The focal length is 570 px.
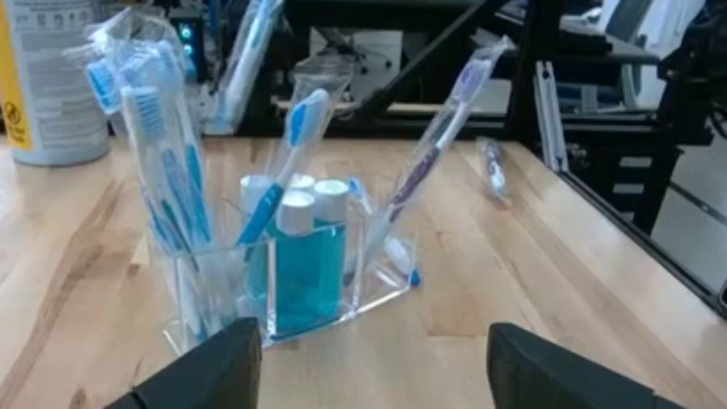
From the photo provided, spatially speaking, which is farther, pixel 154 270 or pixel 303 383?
pixel 154 270

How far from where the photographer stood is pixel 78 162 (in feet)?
2.10

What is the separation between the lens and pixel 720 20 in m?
0.83

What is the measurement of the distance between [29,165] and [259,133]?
287 mm

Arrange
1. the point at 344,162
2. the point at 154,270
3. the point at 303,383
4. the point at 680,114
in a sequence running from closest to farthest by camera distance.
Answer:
the point at 303,383, the point at 154,270, the point at 344,162, the point at 680,114

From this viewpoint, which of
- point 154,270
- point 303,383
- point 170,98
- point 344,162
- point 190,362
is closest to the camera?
point 190,362

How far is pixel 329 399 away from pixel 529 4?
2.037 ft

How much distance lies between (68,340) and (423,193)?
1.235 feet

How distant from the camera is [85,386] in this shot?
0.33 metres

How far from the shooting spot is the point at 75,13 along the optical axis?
587 millimetres

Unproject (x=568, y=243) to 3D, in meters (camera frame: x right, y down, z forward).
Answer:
(0.188, 0.037, 0.541)

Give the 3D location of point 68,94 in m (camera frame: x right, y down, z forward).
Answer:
(-0.321, -0.119, 0.607)

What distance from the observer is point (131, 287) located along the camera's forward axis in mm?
421

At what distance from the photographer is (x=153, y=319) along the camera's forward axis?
0.39 m

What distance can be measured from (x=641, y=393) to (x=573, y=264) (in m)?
0.46

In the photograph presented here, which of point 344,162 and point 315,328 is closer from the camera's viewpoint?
point 315,328

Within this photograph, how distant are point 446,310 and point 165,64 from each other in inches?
10.56

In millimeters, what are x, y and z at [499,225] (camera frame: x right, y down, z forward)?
(129, 21, 560)

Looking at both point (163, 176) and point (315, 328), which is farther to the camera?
point (315, 328)

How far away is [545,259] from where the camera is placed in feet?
1.68

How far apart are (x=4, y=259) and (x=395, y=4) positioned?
0.80 metres

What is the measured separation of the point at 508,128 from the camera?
2.749 ft

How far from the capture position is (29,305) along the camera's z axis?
15.58 inches
